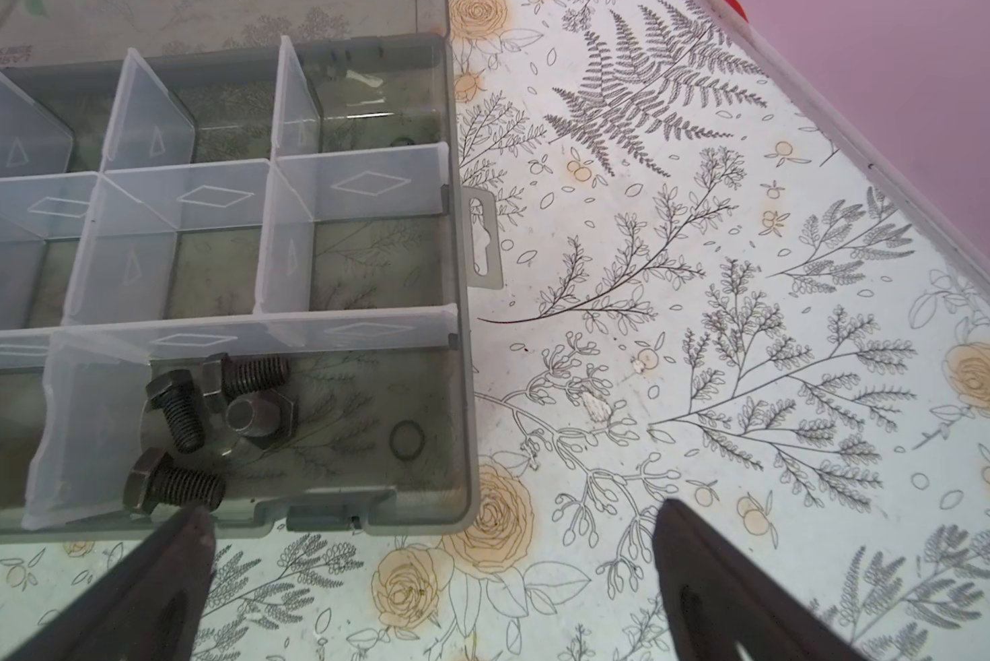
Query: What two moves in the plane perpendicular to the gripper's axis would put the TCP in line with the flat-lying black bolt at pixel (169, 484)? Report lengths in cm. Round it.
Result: left 11 and down 7
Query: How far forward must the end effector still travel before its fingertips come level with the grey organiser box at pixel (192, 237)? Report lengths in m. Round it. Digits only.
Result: 0.16
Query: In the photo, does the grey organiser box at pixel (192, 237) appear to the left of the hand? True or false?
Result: True
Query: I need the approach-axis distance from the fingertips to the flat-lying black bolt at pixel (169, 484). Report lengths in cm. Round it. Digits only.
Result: 7
